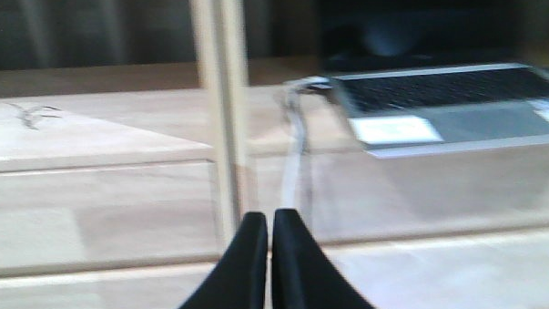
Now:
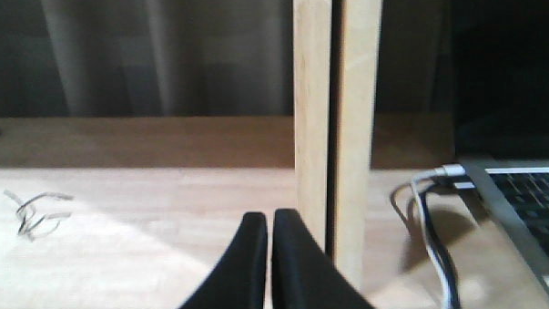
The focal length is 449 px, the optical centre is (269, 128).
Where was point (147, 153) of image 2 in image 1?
[109, 85]
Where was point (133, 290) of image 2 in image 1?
[109, 145]
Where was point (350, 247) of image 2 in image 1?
[239, 103]
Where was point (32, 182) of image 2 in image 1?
[27, 103]
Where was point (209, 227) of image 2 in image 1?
[157, 116]
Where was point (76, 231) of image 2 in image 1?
[65, 123]
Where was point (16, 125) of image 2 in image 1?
[2, 75]
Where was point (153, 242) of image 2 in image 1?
[119, 125]
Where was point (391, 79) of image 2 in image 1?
[291, 35]
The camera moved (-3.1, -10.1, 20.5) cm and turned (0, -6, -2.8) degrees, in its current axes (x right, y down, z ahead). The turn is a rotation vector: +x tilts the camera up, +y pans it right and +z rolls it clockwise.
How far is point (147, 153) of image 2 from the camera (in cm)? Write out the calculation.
Same point in image 1: (109, 85)
Lens distortion: small
Corrected for the turn = (109, 85) rotated by (0, 6, 2.8) degrees = (162, 80)
Shift in y = 80 - 153 = -73 px
Pixels from centre = 80 - 128 = -48 px
Depth = (focal length × move down - pixels from centre × move ahead) / shift = (449 × (-10.1) - (-48) × 20.5) / (-73) = (-4534.9 - (-984)) / (-73) = -3550.9 / (-73) = 48.6 cm
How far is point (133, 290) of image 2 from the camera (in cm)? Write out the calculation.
Same point in image 1: (109, 145)
Lens distortion: small
Corrected for the turn = (109, 145) rotated by (0, 6, 2.8) degrees = (160, 138)
Shift in y = 138 - 290 = -152 px
Pixels from centre = 138 - 128 = 10 px
Depth = (focal length × move down - pixels from centre × move ahead) / shift = (449 × (-10.1) - 10 × 20.5) / (-152) = (-4534.9 - 205) / (-152) = -4739.9 / (-152) = 31.2 cm
